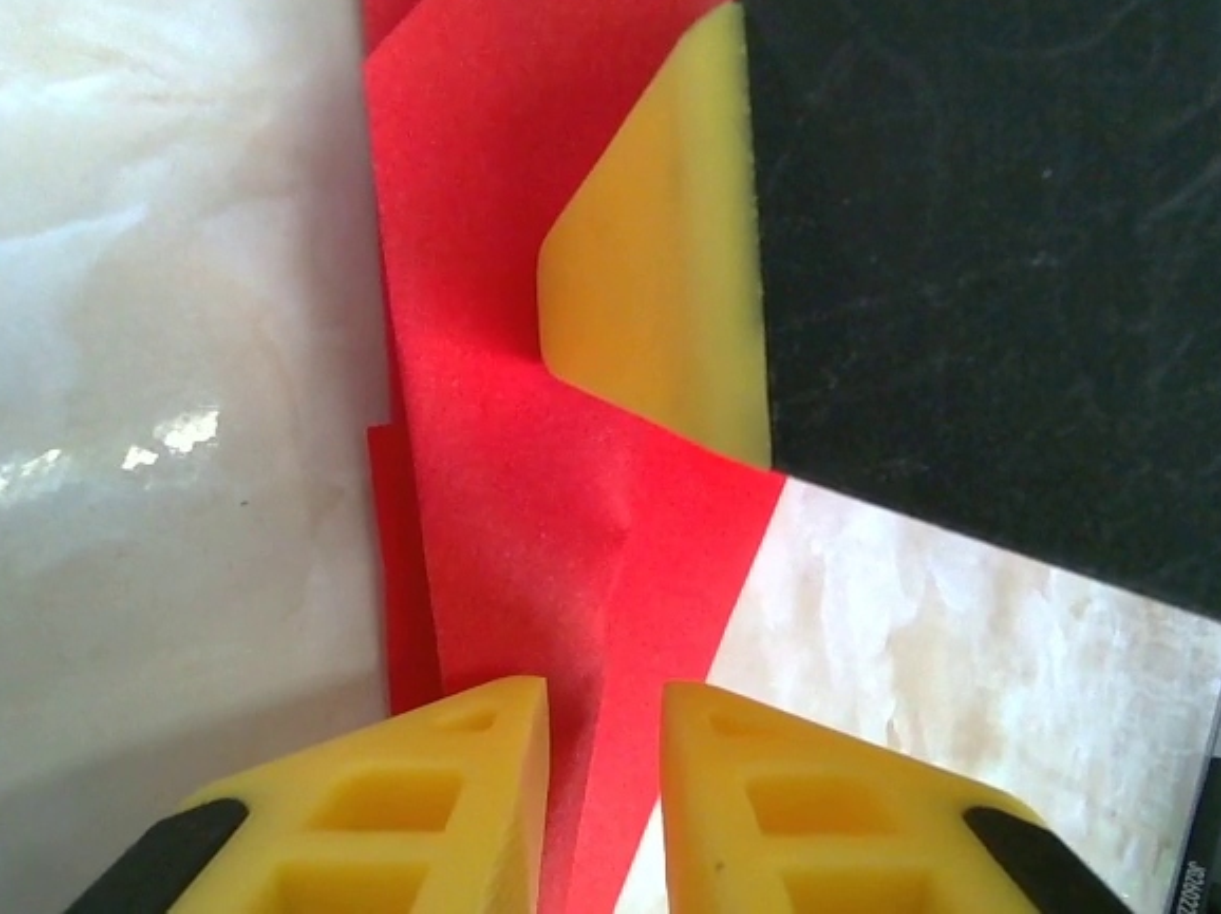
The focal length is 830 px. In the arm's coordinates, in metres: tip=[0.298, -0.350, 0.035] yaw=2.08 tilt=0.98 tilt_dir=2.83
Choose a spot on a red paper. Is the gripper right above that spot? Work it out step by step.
Red paper: at (588, 543)
Spot straight below the gripper: (497, 694)
Error right in the picture: about 0.011 m
Error up in the picture: about 0.019 m
Picture right, in the arm's axes = (cos(yaw), sin(yaw)) = (cos(2.08), sin(2.08)) = (-0.487, 0.873)
Picture up, in the arm's axes = (-sin(yaw), cos(yaw)) = (-0.873, -0.487)
Move = error right * picture right + error up * picture up = 0.011 * (-0.487, 0.873) + 0.019 * (-0.873, -0.487) = (-0.022, 0.000) m
Goal = tip + move = (0.298, -0.350) + (-0.022, 0.000) = (0.276, -0.350) m
Distance to move = sqrt((-0.022)^2 + 0.000^2) = 0.022 m
Lined up (within 0.02 m)? 0.022 >= 0.02, so no
